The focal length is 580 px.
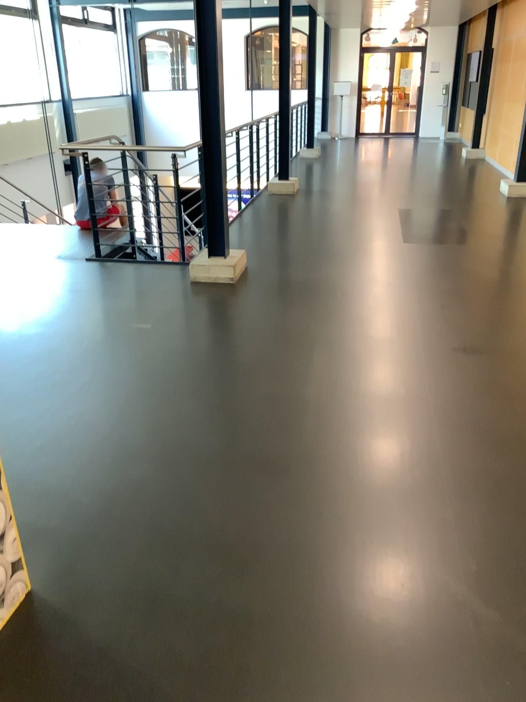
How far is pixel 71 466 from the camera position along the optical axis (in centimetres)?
249

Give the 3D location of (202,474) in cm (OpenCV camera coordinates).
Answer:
(-25, 55, 244)

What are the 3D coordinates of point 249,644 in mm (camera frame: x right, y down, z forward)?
(-36, 874, 1698)

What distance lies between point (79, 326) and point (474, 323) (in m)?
2.62

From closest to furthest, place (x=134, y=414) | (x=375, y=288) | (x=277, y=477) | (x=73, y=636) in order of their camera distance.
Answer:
(x=73, y=636) → (x=277, y=477) → (x=134, y=414) → (x=375, y=288)

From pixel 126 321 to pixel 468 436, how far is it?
2349 millimetres

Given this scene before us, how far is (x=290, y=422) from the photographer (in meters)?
2.79

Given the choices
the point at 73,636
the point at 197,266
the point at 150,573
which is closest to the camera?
the point at 73,636

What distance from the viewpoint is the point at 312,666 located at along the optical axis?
163 cm

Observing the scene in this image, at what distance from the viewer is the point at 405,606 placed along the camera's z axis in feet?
5.95

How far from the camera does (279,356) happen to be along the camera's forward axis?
345 centimetres

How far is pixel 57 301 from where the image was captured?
4344mm

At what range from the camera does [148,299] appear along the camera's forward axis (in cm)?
437

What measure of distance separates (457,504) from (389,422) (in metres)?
0.62

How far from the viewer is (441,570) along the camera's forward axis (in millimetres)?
1947

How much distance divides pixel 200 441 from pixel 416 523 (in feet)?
3.32

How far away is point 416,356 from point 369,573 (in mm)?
1734

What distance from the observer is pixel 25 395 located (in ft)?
10.1

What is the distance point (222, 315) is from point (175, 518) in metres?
2.04

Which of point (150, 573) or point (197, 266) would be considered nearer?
point (150, 573)

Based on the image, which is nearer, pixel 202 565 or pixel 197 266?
pixel 202 565

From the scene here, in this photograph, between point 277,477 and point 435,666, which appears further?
point 277,477

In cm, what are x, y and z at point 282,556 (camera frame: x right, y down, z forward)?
(7, 74, 202)
